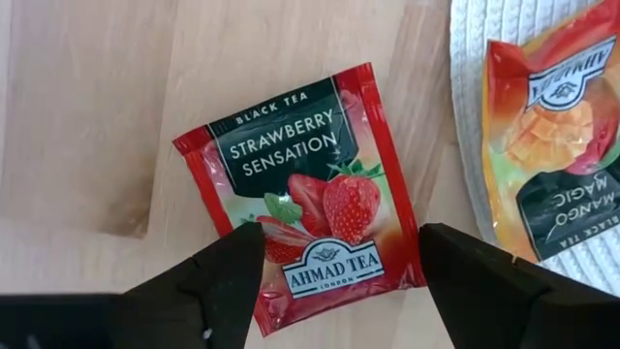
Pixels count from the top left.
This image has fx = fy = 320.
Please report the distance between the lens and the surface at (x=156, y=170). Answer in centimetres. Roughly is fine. About 8 cm
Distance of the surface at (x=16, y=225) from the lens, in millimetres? About 83 mm
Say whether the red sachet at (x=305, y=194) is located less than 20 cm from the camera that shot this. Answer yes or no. Yes
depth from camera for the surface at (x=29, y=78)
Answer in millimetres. About 77 mm
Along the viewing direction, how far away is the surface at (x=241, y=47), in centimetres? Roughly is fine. About 8 cm
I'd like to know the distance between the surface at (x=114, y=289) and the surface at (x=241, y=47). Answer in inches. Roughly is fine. About 3 in
